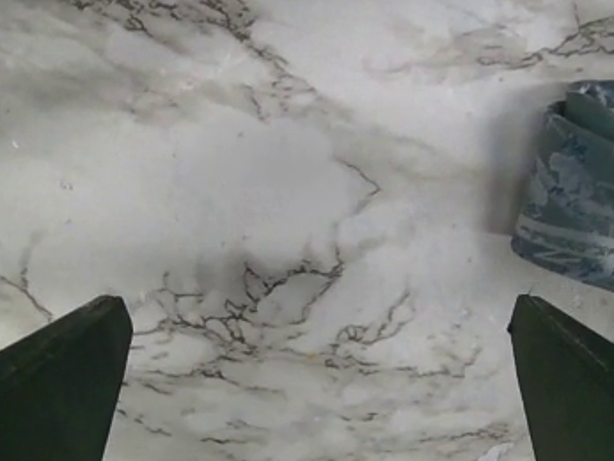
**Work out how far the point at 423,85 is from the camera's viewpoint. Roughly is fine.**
About 0.21 meters

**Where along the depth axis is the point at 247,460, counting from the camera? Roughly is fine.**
About 0.23 meters

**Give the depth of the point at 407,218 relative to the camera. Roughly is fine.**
About 0.22 meters

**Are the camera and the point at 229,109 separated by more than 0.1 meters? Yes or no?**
Yes

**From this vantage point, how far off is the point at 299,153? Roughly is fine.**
About 0.21 meters

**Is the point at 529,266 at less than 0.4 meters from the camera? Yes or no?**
Yes

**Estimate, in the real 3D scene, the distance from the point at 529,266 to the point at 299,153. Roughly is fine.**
About 0.09 meters

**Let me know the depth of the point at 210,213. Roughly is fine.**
About 0.22 meters

